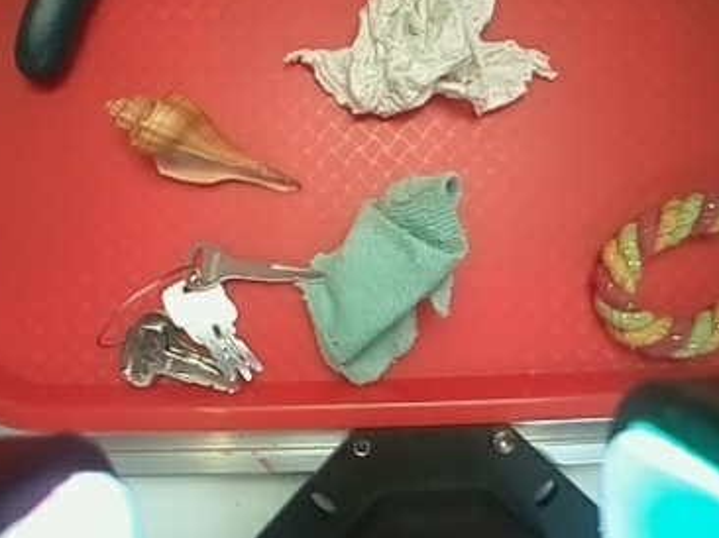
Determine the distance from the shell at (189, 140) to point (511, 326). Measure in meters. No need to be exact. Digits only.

0.16

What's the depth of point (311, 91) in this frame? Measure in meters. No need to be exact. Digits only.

0.29

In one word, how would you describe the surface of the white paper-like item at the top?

Crumpled

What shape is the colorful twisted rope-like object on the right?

It is curved into a ring shape.

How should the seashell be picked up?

Gently, around its wider middle.

